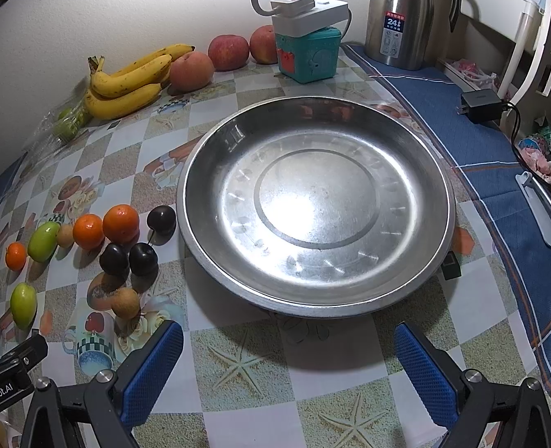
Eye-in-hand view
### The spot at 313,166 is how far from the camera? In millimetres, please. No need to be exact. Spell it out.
two hundred forty millimetres

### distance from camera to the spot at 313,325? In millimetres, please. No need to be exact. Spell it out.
one hundred sixty-two millimetres

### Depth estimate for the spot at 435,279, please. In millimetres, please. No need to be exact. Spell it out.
one hundred sixty-eight millimetres

